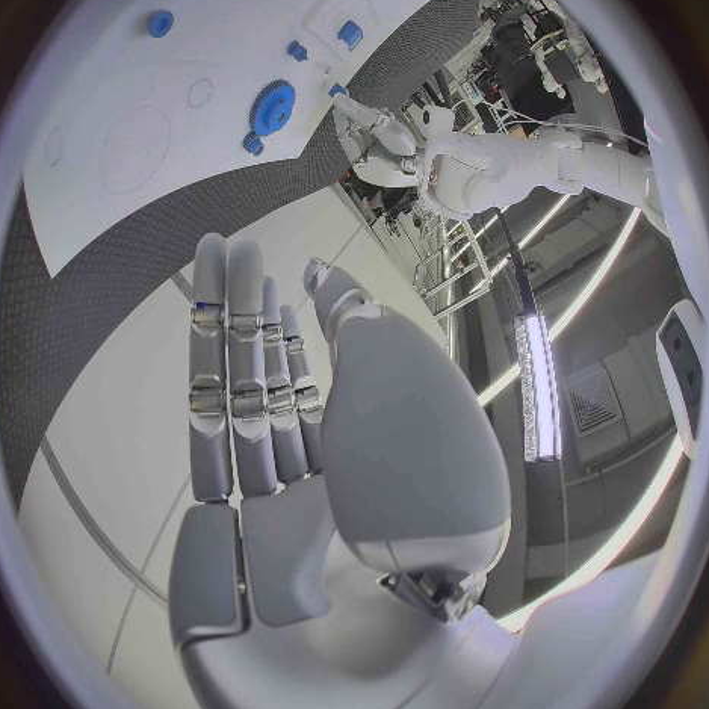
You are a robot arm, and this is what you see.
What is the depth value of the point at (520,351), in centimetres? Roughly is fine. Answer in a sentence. From the viewpoint of this photo, the point at (520,351) is 52 centimetres away.
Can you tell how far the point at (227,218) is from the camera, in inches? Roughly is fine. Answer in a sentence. The point at (227,218) lies at roughly 11 inches from the camera.
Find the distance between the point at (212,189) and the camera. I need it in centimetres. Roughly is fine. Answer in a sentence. The point at (212,189) sits 20 centimetres from the camera.
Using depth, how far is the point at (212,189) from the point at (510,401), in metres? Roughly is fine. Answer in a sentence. The distance of the point at (212,189) from the point at (510,401) is about 2.96 metres.
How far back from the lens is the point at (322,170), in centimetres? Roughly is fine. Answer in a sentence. The point at (322,170) lies at roughly 47 centimetres from the camera.
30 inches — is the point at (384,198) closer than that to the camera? nope
